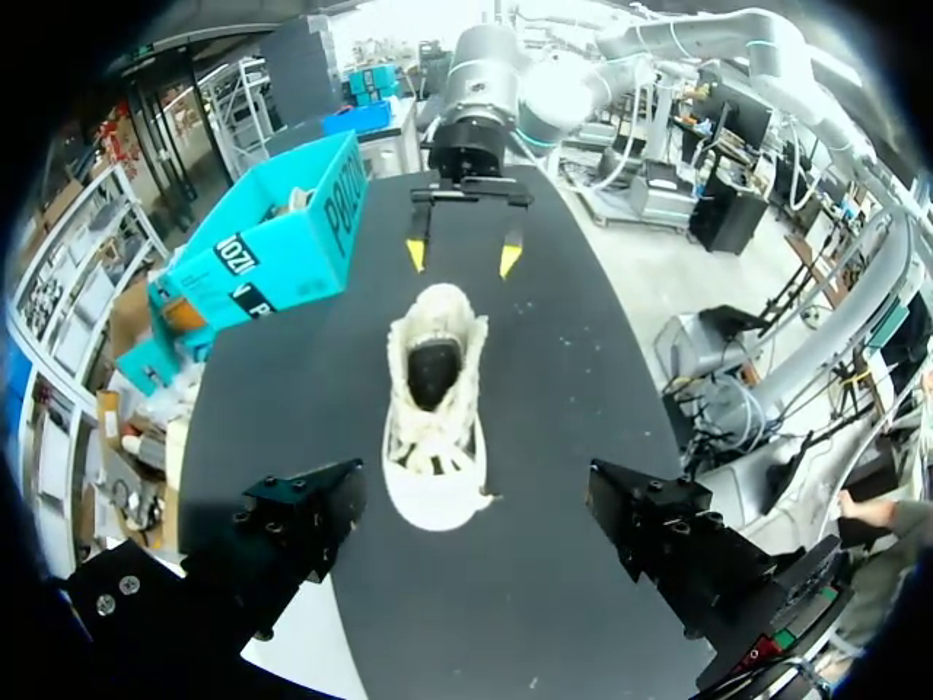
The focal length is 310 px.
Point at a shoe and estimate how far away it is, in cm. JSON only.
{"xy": [432, 438], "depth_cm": 23.8}
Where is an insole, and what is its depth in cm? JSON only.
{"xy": [435, 363], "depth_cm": 27.5}
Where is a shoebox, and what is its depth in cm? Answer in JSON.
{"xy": [260, 255], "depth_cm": 33.1}
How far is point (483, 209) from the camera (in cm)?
53.7
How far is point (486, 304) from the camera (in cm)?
40.8
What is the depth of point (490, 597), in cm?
22.7
